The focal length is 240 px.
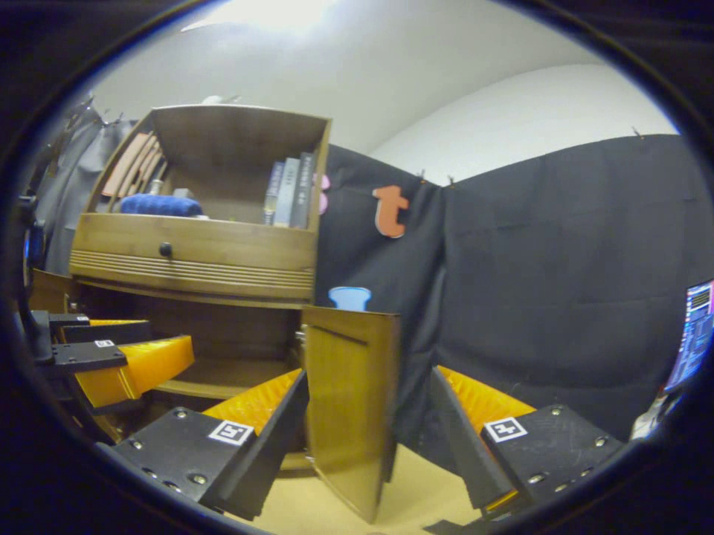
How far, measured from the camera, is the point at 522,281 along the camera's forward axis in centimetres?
73.5

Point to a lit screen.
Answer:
(695,331)

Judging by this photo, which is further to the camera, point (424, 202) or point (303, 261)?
point (424, 202)

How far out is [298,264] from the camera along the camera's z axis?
0.43 meters

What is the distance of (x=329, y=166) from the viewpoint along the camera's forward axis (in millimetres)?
1055

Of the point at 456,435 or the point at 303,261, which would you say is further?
the point at 303,261

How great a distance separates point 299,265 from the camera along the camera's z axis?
43.5 centimetres

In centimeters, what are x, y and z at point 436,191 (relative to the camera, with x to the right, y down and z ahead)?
(44.5, -49.4, 124.1)

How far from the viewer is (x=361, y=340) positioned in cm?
22.4

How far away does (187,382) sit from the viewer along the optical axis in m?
0.36

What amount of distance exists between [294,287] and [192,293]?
0.19m

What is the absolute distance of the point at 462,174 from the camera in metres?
1.20

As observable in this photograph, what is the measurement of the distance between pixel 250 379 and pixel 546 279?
0.98 meters

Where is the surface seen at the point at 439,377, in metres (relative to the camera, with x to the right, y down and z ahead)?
(0.048, 0.073, 0.119)

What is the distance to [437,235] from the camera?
44.30 inches

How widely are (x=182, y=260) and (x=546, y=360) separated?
1.04m

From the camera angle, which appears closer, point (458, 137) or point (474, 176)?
point (474, 176)

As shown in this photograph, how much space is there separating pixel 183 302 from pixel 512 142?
5.481 ft
